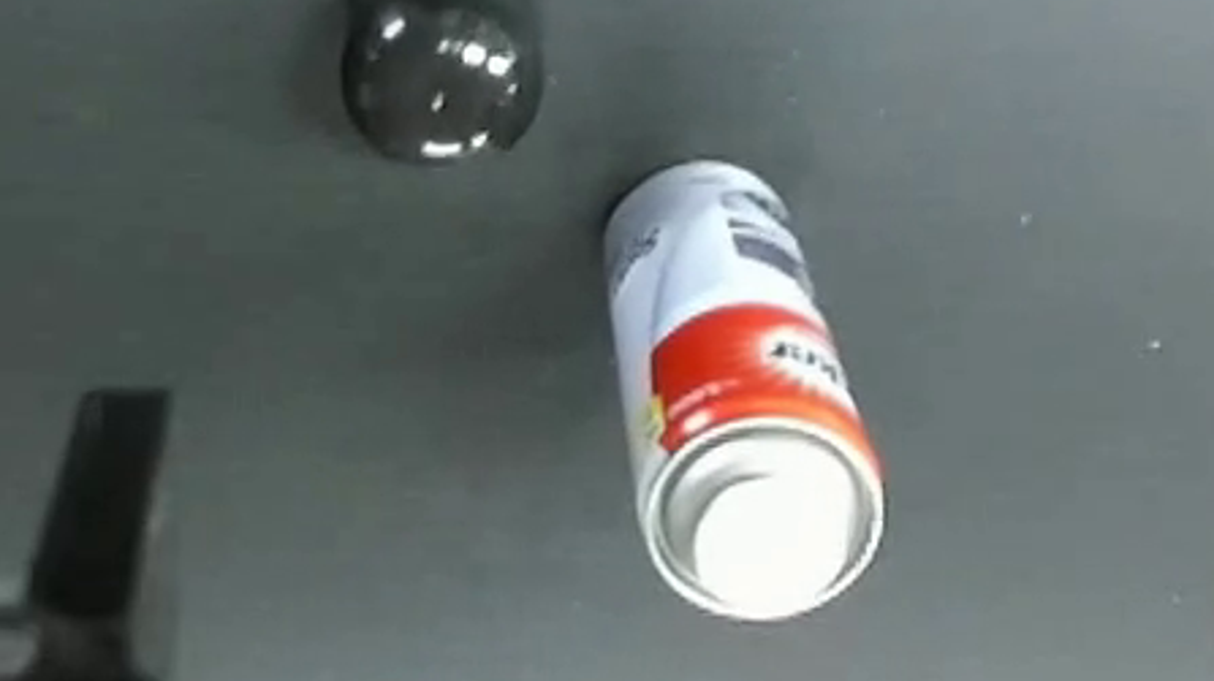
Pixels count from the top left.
Width of the bottle please. No need to be exact. around 49 millimeters
How far does the bottle lie from the point of view of this shot? No need to be exact. around 446 millimeters
